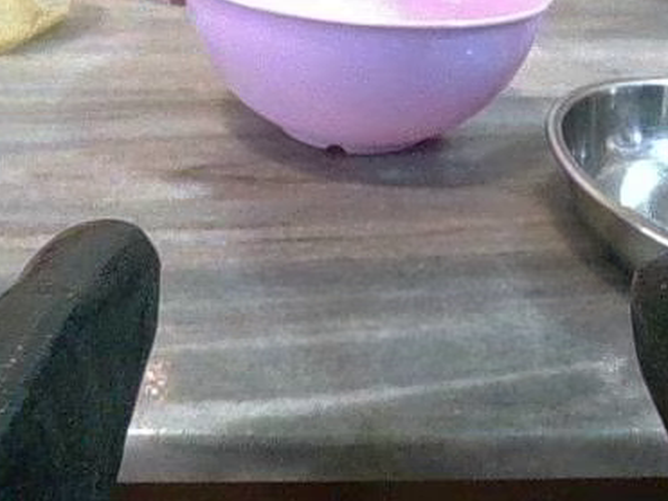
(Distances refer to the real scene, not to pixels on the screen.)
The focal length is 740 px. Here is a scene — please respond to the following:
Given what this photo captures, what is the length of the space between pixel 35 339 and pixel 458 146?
23.8cm

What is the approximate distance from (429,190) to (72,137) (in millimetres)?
136

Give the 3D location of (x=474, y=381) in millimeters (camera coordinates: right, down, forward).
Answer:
(35, 32, 183)

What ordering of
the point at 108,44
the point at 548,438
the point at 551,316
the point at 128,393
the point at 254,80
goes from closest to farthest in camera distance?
the point at 128,393, the point at 548,438, the point at 551,316, the point at 254,80, the point at 108,44

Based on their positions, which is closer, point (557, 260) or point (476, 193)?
point (557, 260)

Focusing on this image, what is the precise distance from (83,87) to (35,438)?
28.1 centimetres

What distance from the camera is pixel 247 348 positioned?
0.615ft

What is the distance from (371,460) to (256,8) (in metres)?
0.139

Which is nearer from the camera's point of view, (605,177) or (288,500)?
(288,500)

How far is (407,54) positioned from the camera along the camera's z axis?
8.81 inches

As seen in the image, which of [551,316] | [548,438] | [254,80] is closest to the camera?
[548,438]

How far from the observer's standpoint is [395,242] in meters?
0.232

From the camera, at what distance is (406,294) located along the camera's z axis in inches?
8.26

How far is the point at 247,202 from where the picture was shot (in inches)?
9.68

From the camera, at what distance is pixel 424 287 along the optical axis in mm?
213

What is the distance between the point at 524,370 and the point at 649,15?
39.3cm

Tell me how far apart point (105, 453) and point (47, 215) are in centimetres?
16.8

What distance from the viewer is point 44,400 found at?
6.6 cm

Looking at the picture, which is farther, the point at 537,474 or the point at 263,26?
the point at 263,26

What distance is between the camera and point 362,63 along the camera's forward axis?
227mm

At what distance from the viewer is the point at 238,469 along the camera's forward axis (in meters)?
0.170

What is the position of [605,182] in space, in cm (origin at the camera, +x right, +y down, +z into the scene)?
(10.1, -2.5, 26.7)

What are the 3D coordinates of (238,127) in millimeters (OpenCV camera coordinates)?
(-39, -50, 293)
